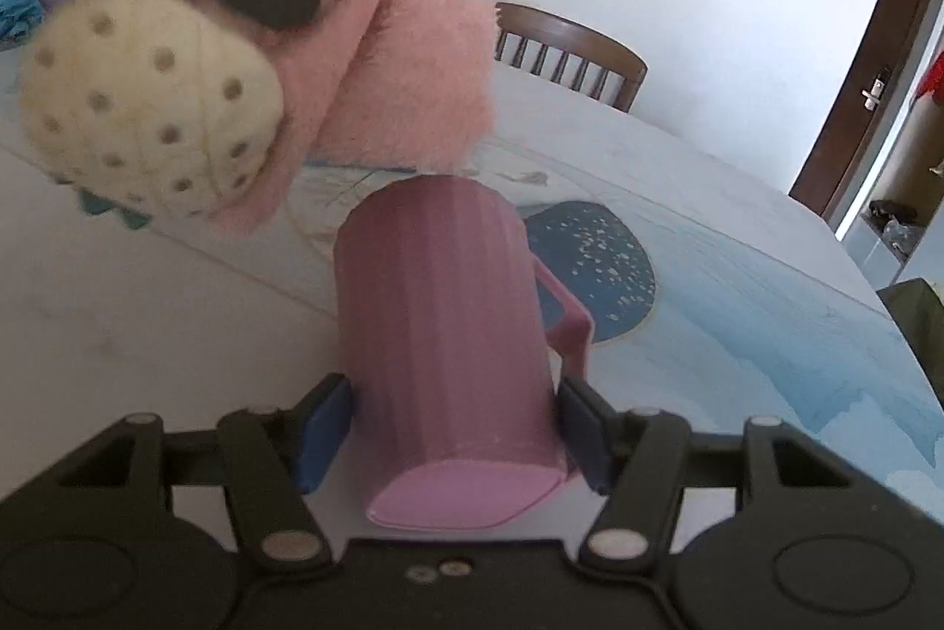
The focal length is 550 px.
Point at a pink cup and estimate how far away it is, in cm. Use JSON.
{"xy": [446, 345], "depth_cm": 12.4}
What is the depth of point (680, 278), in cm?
31.9
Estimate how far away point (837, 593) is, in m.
0.04
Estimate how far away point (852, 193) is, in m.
2.23
